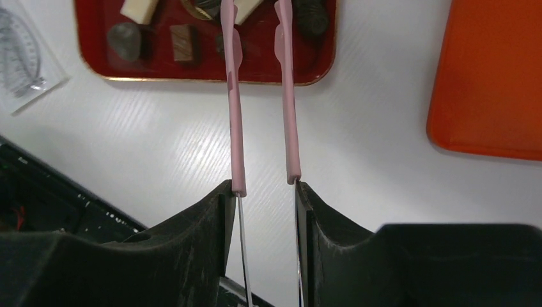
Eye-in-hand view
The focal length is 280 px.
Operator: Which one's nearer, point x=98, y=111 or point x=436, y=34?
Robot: point x=436, y=34
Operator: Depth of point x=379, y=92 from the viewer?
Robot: 264 millimetres
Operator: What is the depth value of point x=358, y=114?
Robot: 270 millimetres
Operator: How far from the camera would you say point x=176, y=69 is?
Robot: 270 millimetres
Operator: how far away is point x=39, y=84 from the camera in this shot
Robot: 286 millimetres
